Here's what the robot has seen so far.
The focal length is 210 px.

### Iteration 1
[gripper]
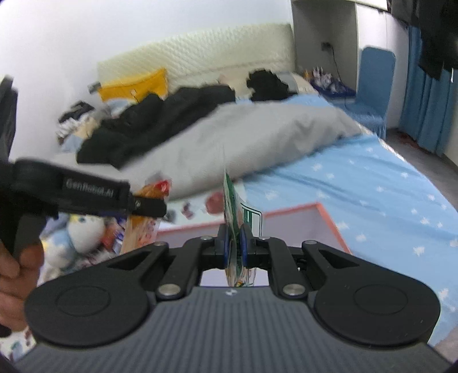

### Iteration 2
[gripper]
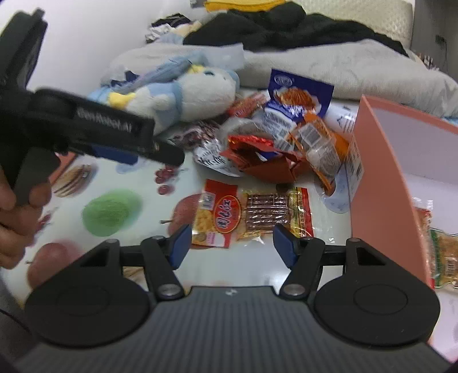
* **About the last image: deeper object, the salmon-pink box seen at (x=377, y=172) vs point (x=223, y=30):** point (x=223, y=30)
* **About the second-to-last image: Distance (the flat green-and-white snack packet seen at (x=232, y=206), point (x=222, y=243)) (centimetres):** 4
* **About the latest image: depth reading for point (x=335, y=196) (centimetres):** 27
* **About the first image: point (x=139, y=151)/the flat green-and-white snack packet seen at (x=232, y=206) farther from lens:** point (x=139, y=151)
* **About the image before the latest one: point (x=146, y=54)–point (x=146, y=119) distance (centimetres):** 115
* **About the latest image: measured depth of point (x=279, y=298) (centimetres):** 5
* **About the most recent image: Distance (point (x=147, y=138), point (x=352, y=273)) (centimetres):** 13
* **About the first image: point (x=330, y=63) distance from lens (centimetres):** 170
